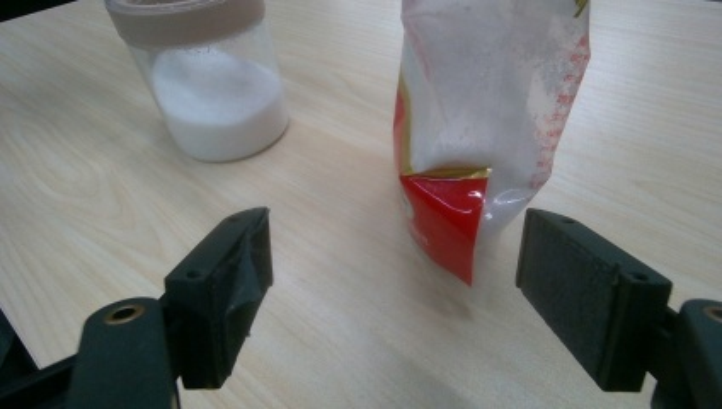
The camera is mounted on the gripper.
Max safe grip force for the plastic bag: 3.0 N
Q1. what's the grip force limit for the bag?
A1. 3.0 N

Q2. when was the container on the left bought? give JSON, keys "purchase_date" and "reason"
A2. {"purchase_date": null, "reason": "can't tell from a photo"}

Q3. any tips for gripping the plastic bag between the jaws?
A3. Close slowly, squeeze gently, keep it upright.

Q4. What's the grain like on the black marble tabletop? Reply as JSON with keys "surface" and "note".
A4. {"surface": "light wood-look tabletop with faint grain", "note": "it isn't black marble"}

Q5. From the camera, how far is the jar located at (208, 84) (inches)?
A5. The camera sees the jar located at (208, 84) at a depth of 7.9 inches.

